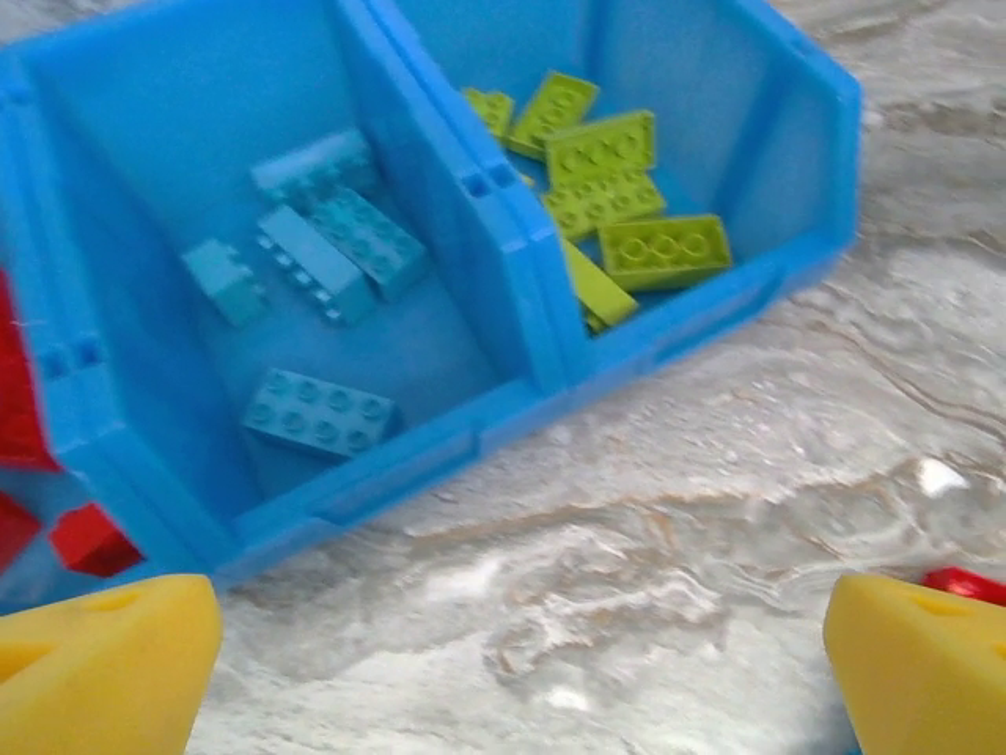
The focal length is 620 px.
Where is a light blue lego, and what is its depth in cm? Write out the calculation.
Position in the image: (316, 266)
Opposite edges: (271, 215), (364, 317)
Span in the image = sqrt((364 - 271)^2 + (317 - 215)^2) = 138 px
Physical span: about 7.1 cm
Depth = focal length * physical span / span in the image = 620 * 7.1 / 138 = 31.9 cm
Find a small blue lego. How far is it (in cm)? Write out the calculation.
Position in the image: (382, 250)
Opposite edges: (351, 258), (391, 220)
Span in the image = sqrt((391 - 351)^2 + (258 - 220)^2) = 55 px
Physical span: about 3.0 cm
Depth = focal length * physical span / span in the image = 620 * 3.0 / 55 = 33.8 cm
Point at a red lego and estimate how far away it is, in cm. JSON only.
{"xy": [85, 538], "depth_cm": 25.0}
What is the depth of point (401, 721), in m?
0.251
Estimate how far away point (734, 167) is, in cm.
31.4
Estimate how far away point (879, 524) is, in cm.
28.0
